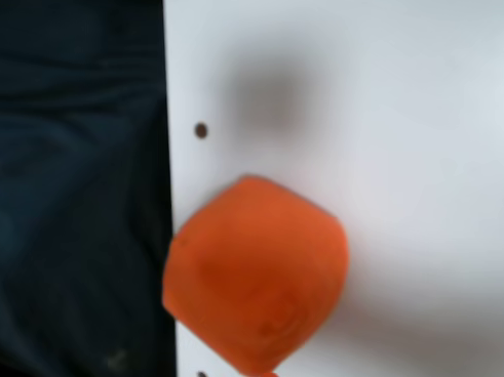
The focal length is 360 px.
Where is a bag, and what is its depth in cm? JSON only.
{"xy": [255, 274], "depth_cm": 13.6}
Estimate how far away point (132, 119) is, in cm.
24.9
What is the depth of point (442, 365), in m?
0.171
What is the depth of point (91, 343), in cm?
31.8
